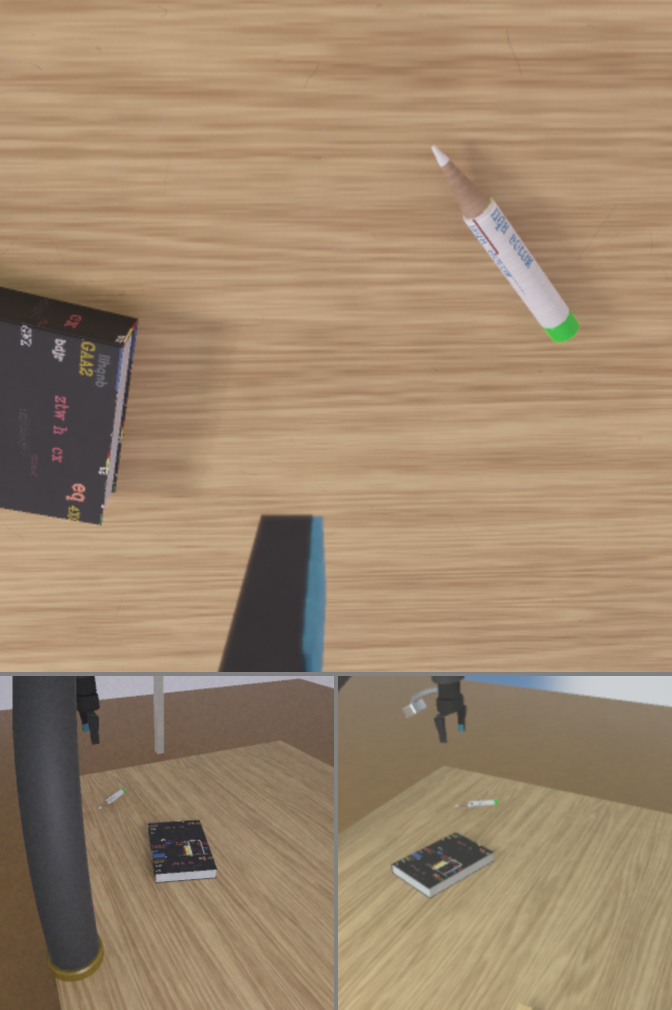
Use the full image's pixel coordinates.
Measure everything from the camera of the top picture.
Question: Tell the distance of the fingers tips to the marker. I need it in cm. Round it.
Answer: 20 centimetres

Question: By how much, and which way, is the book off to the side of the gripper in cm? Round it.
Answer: left by 21 centimetres

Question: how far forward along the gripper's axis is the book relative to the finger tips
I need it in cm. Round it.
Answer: 18 centimetres

